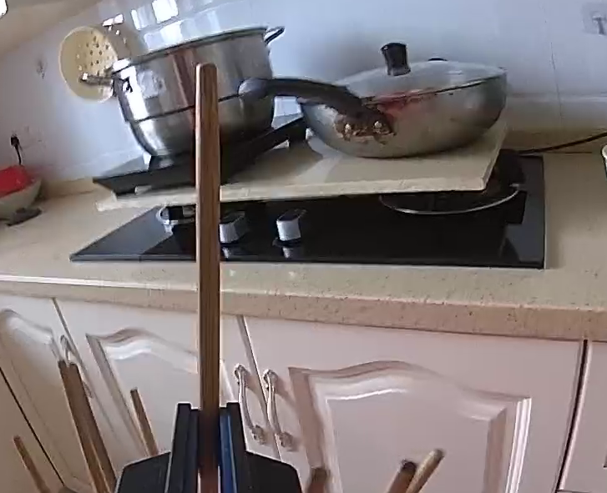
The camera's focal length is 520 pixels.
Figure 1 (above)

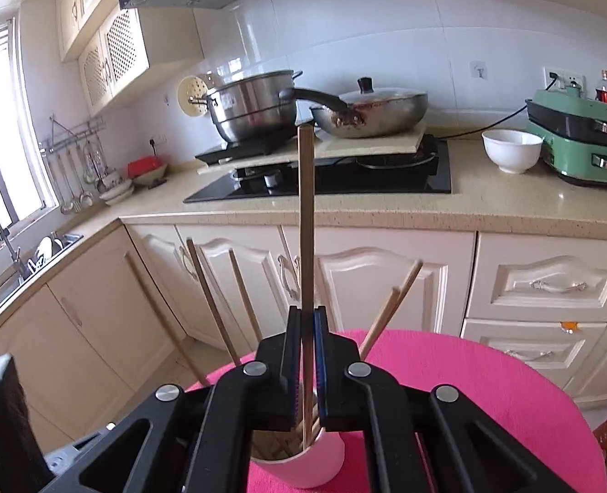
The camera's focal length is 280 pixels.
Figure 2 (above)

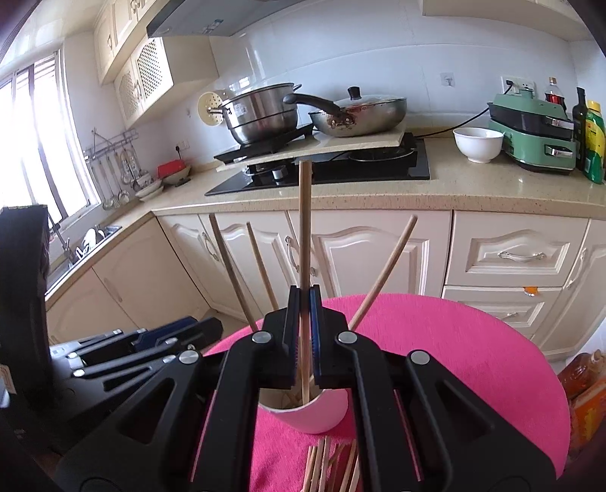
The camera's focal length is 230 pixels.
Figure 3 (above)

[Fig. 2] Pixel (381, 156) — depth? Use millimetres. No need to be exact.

643 millimeters.

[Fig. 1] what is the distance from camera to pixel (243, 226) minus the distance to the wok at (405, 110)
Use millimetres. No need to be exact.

127 millimeters.

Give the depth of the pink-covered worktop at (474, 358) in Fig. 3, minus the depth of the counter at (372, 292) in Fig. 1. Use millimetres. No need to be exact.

-336 millimeters.

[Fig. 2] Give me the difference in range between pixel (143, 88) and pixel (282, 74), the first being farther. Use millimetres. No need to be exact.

430 millimeters.

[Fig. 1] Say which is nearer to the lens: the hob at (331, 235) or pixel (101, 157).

The hob at (331, 235).

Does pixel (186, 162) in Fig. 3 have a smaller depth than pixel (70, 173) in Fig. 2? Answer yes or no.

No.

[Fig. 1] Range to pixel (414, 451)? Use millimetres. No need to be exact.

602 millimeters.

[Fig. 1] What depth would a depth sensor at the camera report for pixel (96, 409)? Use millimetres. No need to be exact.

933 millimeters.

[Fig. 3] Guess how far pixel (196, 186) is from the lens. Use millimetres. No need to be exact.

1074 millimeters.

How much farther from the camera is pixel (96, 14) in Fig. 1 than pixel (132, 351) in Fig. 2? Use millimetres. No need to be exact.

175 millimeters.

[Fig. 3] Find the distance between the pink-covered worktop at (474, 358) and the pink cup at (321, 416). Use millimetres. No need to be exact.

201 millimeters.

